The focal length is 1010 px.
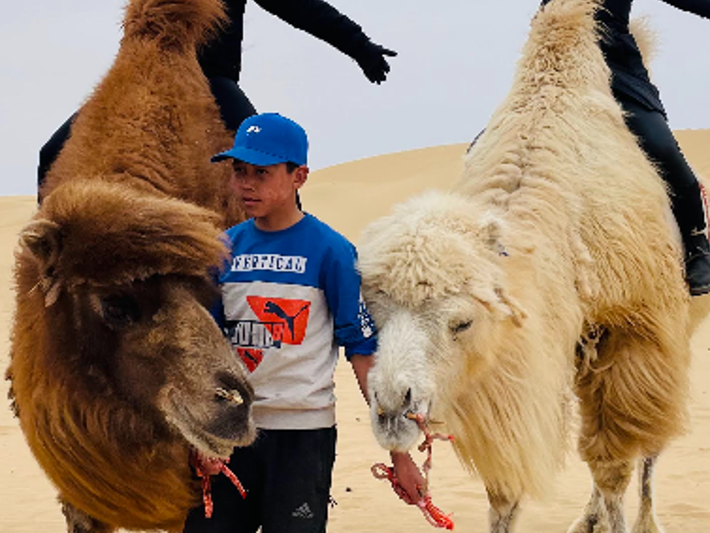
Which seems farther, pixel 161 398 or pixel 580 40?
pixel 580 40

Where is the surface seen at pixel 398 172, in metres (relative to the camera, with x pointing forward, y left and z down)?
(46.79, -1.92, -4.36)

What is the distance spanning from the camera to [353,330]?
3.40 meters

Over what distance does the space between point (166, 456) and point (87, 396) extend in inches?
12.7

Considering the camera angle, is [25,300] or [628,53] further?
[628,53]

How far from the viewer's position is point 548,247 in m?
4.64

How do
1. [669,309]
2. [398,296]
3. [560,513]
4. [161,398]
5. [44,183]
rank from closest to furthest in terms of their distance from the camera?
[161,398] → [398,296] → [44,183] → [669,309] → [560,513]

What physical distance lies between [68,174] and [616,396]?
115 inches

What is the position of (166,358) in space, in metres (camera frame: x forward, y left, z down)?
(3.08, 0.58, 0.28)

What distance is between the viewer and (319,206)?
35.8 meters

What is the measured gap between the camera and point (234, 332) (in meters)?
3.29

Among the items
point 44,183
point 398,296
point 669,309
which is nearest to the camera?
point 398,296

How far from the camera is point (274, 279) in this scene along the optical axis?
3263 millimetres

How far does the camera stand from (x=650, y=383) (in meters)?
5.23

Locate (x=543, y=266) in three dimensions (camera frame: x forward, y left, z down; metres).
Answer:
(4.57, -0.81, -0.01)

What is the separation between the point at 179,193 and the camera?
391 cm

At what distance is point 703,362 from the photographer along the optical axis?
14.9m

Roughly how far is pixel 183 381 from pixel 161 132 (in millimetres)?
1356

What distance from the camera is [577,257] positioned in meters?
4.84

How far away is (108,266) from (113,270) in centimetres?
2

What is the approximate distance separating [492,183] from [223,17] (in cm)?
151

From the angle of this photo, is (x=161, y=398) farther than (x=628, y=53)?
No

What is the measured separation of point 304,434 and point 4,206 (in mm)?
40690
